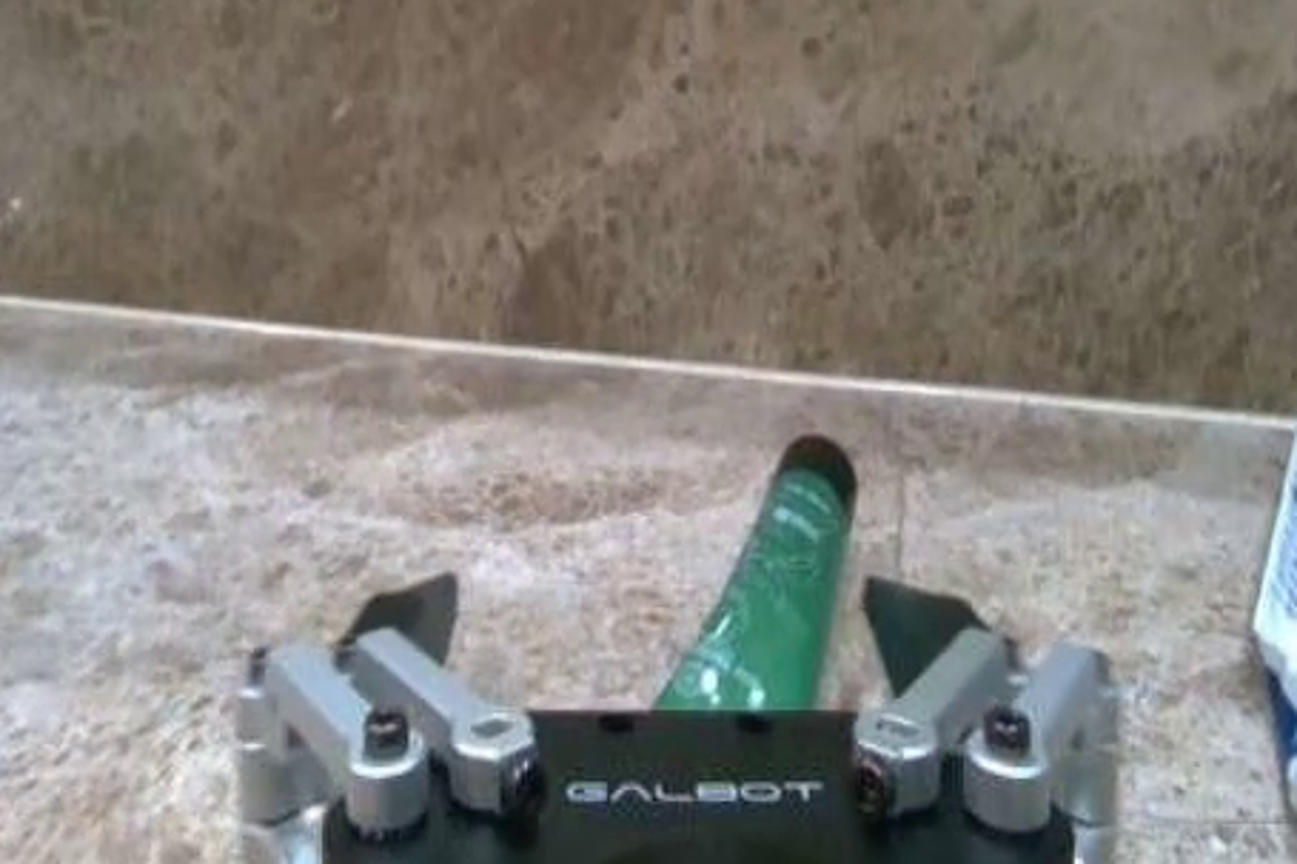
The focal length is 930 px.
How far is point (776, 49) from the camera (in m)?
0.331
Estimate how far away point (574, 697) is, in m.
0.224
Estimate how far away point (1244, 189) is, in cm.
31.7
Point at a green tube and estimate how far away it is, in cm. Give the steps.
Pixel: (773, 580)
Edges: (733, 568), (834, 620)
Size in the image = √((834 - 733)² + (620 - 568)²) = 114 px
True size ≈ 2.6 cm
Depth = focal length · true size / size in the image = 930 · 2.6 / 114 = 21.2 cm
